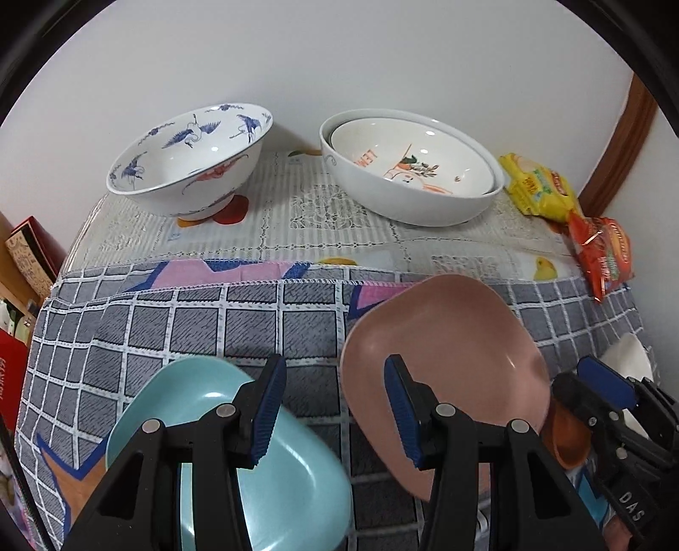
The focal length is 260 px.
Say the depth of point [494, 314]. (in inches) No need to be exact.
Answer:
Roughly 7 in.
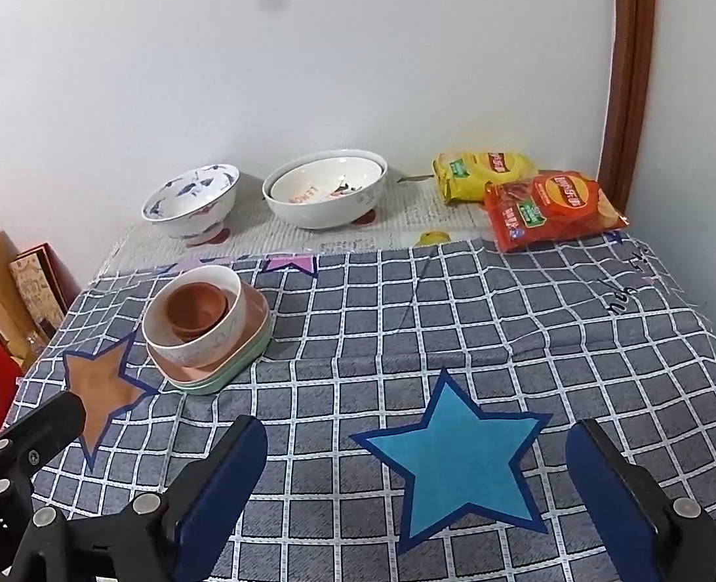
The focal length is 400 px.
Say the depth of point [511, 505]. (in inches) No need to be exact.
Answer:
Roughly 11 in.
